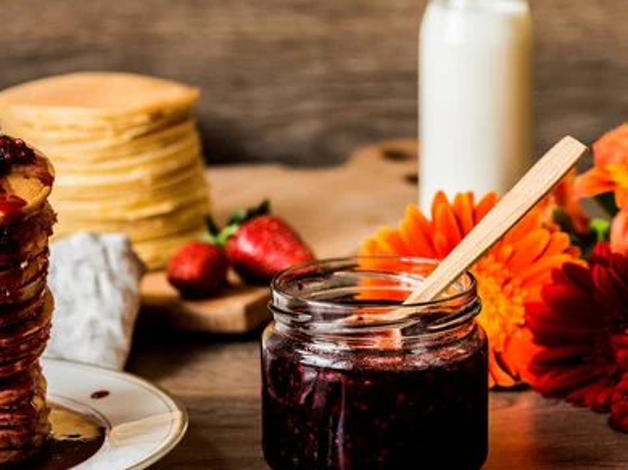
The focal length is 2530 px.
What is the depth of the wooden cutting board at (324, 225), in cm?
125.8
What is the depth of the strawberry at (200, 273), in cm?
107.5
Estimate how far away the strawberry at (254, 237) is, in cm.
110.5
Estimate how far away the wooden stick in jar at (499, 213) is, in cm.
85.9
